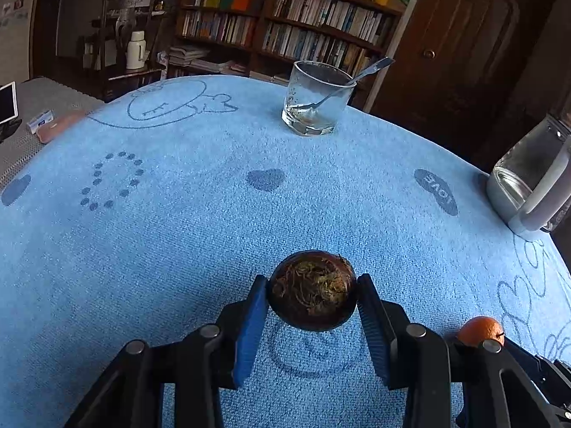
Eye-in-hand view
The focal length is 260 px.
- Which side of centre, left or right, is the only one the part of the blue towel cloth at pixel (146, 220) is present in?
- left
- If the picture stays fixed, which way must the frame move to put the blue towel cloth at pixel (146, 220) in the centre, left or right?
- left
